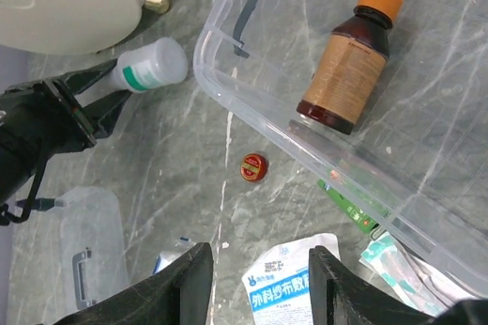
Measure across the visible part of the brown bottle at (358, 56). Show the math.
True span: about 4.2 cm
Endpoints: (328, 42), (383, 68)
Apparent span = sqrt((383 - 328)^2 + (68 - 42)^2) = 61 px
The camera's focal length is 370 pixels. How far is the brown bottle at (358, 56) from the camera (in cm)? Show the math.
Depth = focal length * true span / apparent span = 370 * 4.2 / 61 = 25.5 cm
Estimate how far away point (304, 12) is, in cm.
32.2
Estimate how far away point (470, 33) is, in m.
0.245
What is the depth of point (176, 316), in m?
0.098
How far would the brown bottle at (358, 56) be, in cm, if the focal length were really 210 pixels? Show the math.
Depth = focal length * true span / apparent span = 210 * 4.2 / 61 = 14.5 cm
